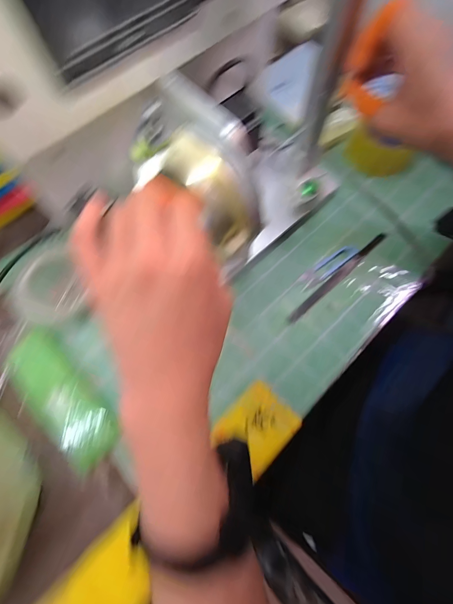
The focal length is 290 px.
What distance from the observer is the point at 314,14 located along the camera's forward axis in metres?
0.507

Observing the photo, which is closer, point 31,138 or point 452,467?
point 31,138

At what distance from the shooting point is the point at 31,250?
1.325 feet

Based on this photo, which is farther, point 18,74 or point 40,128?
point 40,128

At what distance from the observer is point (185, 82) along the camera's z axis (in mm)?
244

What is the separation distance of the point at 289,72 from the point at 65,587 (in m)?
0.789

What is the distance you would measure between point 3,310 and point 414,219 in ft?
1.955

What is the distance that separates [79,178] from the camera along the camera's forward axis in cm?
32.9

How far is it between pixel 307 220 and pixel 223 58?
229mm

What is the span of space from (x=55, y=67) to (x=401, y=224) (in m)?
0.436

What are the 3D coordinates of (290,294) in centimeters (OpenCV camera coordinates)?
(8.9, -1.0, 40.0)

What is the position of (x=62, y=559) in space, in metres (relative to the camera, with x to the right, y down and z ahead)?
(-0.169, 0.266, 0.297)

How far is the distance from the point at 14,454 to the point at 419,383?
52.6cm

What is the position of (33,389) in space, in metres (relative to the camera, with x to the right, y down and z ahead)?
(-0.243, 0.110, 0.361)

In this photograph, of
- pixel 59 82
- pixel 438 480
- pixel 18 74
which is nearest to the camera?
pixel 18 74

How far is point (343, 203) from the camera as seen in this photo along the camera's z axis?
17.35 inches

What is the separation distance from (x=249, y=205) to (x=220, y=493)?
0.226 metres

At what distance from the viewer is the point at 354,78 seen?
11.70 inches

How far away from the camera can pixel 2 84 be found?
20.0cm

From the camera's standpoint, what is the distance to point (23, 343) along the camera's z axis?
0.376m

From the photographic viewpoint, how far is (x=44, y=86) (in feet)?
0.714

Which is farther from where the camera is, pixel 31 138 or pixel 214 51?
pixel 214 51

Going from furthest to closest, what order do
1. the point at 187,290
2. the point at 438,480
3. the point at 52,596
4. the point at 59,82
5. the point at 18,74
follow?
the point at 438,480
the point at 52,596
the point at 59,82
the point at 18,74
the point at 187,290
